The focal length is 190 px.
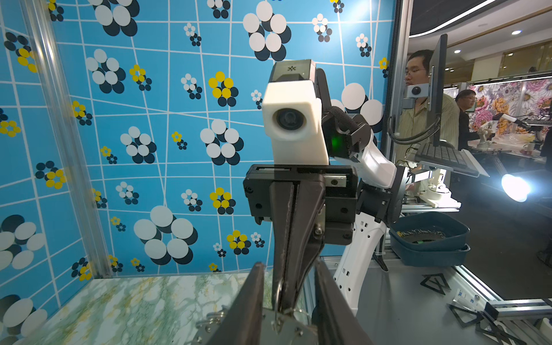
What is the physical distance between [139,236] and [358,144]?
0.81 meters

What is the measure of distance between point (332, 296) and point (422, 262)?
2.688 feet

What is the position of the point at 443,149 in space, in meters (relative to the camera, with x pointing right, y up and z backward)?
(0.580, 0.036, -0.721)

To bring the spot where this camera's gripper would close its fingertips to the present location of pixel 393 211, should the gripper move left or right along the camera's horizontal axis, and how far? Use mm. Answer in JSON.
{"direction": "right", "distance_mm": 223}

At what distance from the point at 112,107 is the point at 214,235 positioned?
1.659 ft

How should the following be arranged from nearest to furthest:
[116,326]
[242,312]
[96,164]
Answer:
1. [242,312]
2. [116,326]
3. [96,164]

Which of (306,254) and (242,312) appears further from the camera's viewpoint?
(306,254)

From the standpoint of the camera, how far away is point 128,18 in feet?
1.76

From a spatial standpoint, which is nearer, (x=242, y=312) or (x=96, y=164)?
(x=242, y=312)

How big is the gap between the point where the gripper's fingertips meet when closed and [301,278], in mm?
35

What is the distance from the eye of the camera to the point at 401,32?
0.56 meters

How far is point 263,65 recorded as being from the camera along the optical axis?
0.59 metres

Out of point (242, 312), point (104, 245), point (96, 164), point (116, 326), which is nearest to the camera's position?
point (242, 312)

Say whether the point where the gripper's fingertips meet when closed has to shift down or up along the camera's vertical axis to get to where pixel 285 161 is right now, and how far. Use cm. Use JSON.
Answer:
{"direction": "up", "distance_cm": 5.0}

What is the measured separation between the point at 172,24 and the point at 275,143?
0.61 meters

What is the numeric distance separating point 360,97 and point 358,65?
0.09 metres

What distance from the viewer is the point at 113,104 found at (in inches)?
23.10

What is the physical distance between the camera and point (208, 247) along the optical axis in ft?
2.36

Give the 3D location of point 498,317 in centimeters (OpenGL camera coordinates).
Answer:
(56.1, -39.9, -51.6)

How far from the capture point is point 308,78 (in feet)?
0.39

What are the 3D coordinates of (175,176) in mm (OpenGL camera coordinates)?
(-383, -50, -655)

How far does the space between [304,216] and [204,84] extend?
23.12 inches

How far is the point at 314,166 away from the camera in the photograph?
17.3 cm

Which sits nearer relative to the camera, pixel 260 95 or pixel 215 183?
pixel 260 95

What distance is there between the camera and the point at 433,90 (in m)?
0.50

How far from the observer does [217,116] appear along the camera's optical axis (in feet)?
2.02

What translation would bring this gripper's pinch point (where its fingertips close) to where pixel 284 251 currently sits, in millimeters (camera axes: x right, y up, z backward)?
(-1, -4, -29)
